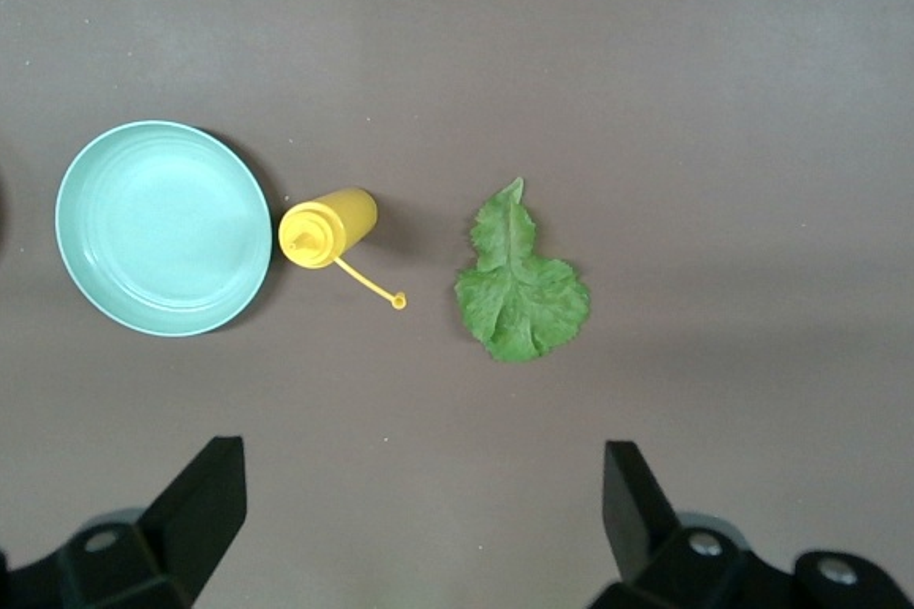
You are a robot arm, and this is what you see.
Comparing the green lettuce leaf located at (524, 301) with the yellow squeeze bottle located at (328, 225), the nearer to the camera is the yellow squeeze bottle.
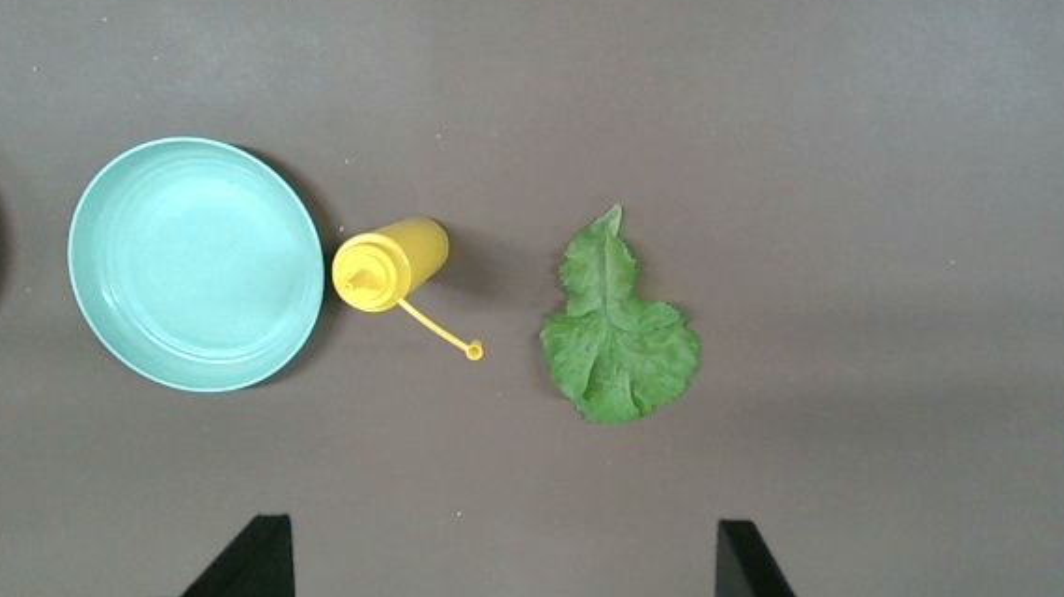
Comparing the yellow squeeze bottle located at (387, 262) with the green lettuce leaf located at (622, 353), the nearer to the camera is the yellow squeeze bottle.
